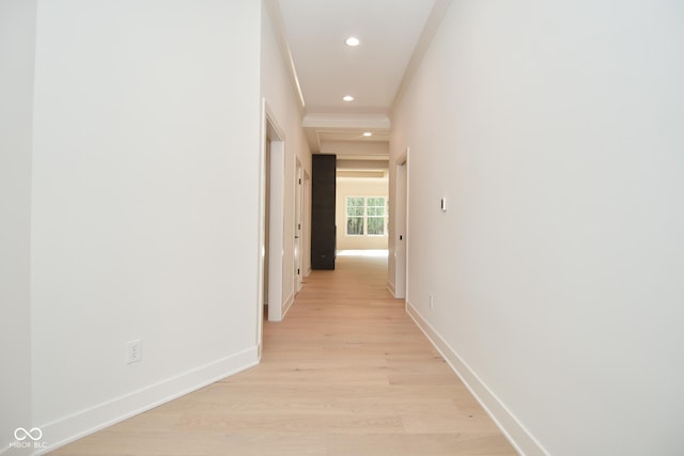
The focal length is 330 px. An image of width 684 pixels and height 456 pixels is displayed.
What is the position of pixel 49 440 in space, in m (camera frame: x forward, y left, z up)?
(1.50, 1.34, -0.98)

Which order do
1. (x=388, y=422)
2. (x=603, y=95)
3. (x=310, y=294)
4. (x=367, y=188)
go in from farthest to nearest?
(x=367, y=188) → (x=310, y=294) → (x=388, y=422) → (x=603, y=95)

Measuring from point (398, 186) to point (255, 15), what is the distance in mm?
2872

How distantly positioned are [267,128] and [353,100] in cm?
199

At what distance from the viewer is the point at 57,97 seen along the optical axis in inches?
60.8

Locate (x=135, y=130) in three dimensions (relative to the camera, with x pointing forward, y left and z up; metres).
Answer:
(1.78, 1.13, 0.53)

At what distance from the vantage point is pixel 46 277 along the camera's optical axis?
1.52 meters

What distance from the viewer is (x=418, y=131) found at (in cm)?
349

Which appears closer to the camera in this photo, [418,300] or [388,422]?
[388,422]

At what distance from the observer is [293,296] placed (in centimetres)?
445

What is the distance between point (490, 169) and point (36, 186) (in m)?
2.27

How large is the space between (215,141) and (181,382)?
60.5 inches

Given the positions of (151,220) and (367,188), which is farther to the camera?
(367,188)

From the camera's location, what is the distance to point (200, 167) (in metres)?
2.09

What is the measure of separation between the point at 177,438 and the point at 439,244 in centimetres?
218

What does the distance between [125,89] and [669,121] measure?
2249mm

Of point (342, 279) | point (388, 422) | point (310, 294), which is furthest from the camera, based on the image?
point (342, 279)

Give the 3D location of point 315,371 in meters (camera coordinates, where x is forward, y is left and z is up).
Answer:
(2.35, 0.19, -1.03)

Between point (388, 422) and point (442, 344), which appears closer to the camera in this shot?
point (388, 422)

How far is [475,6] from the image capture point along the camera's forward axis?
2.09 m

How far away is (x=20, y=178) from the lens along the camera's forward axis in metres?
1.43

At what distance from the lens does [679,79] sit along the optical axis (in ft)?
2.77

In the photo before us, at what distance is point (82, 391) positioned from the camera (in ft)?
5.32
